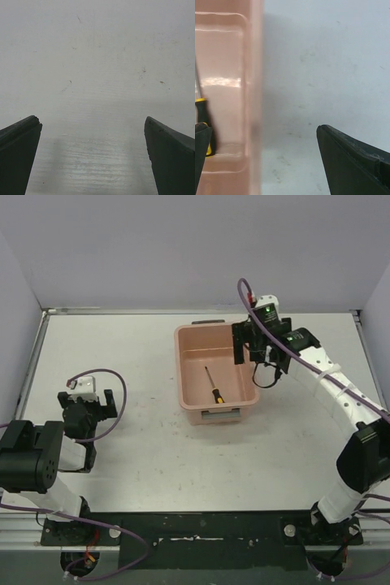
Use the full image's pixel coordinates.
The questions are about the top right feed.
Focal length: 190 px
**What is the current distance between the fingertips and the bin at [254, 85]? Measure in cm.**
It measures 6.1 cm.

